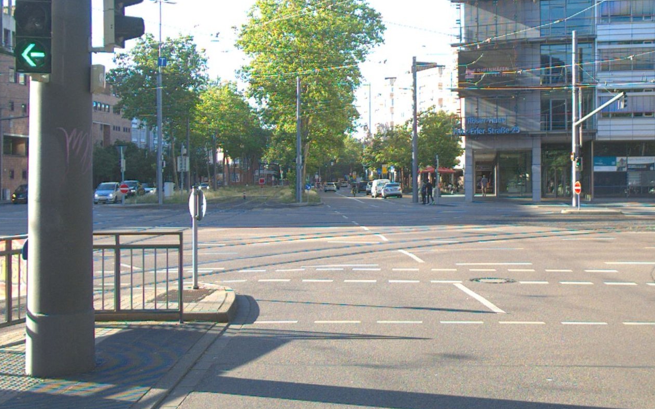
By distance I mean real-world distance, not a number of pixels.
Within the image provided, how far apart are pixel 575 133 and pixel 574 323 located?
49.9 m

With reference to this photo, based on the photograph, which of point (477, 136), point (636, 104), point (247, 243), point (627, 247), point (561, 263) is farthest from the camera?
point (477, 136)

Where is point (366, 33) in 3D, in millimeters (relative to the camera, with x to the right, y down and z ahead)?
(3116, -12957, 66157)

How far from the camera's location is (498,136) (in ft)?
205

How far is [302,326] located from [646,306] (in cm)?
463

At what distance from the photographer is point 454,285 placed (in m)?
12.9

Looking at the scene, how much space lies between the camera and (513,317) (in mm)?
9767

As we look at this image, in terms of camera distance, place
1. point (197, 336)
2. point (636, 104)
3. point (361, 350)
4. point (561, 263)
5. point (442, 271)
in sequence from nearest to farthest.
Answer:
point (361, 350) → point (197, 336) → point (442, 271) → point (561, 263) → point (636, 104)

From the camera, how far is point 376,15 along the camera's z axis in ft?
238

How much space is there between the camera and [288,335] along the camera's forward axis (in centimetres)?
866

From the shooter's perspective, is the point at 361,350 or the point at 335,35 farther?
the point at 335,35

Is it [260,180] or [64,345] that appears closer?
[64,345]

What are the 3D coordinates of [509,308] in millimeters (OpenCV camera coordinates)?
(2289, 1252, 10478)

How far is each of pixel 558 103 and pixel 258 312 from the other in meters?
54.3

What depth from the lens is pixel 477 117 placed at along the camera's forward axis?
207 ft

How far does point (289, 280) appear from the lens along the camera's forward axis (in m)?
13.6

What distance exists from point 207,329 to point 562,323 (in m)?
4.01

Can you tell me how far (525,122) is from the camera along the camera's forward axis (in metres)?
61.5

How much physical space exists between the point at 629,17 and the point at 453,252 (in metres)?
45.8

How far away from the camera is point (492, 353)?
7780 millimetres

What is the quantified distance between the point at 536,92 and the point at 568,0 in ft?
22.9

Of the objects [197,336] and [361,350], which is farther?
[197,336]

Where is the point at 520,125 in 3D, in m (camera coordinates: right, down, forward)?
(14.42, -5.62, 61.80)
